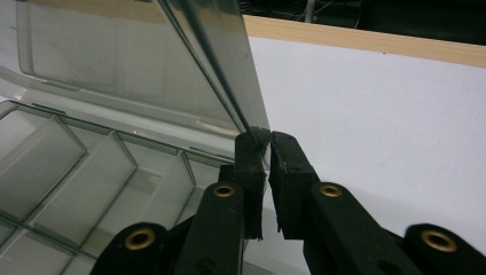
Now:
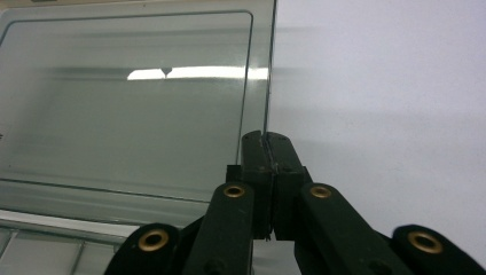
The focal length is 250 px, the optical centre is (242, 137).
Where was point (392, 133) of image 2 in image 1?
[380, 142]
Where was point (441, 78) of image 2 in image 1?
[424, 115]
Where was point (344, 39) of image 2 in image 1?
[355, 78]
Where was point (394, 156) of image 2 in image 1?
[379, 157]
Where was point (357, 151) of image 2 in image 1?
[351, 149]
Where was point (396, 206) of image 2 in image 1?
[374, 189]
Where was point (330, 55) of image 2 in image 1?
[343, 86]
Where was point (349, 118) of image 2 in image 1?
[349, 127]
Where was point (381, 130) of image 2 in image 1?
[372, 139]
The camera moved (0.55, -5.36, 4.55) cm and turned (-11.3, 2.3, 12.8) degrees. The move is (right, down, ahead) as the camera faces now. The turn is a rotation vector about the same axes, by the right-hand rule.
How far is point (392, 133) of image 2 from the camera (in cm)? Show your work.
Match in image 1: (380, 142)
Lens distortion: small
Without the rotation = (380, 142) rotated by (11.3, -2.3, -12.8) degrees = (363, 63)
Disparity in y = 63 - 133 = -70 px
Pixels from centre = 63 - 137 = -74 px
Depth = (focal length * move down - pixels from centre * move ahead) / disparity = (250 * (-5.36) - (-74) * 4.55) / (-70) = (-1340 - (-336.7)) / (-70) = -1003.3 / (-70) = 14.3 cm
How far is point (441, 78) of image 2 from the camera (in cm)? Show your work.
Match in image 1: (424, 115)
Lens distortion: small
Without the rotation = (424, 115) rotated by (11.3, -2.3, -12.8) degrees = (403, 25)
Disparity in y = 25 - 78 = -53 px
Pixels from centre = 25 - 137 = -112 px
Depth = (focal length * move down - pixels from centre * move ahead) / disparity = (250 * (-5.36) - (-112) * 4.55) / (-53) = (-1340 - (-509.6)) / (-53) = -830.4 / (-53) = 15.7 cm
